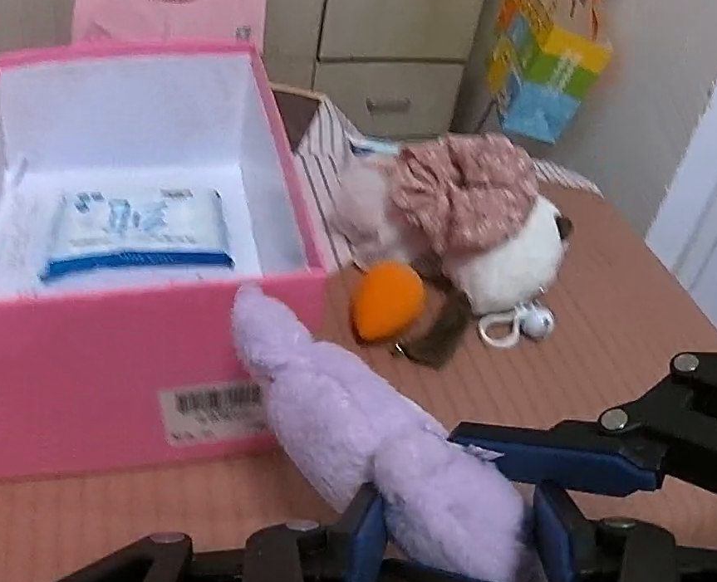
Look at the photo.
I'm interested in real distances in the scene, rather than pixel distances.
Quick check: how far is pixel column 696, row 432 from pixel column 361, row 339?

about 9.9 in

Quick check: how far is pixel column 454, row 105 from pixel column 189, row 161?

about 41.1 in

Quick check: how far is pixel column 560, row 471 from pixel column 338, row 22?

about 46.1 in

So which is further, pixel column 120, row 158 or pixel column 696, row 432?

pixel column 120, row 158

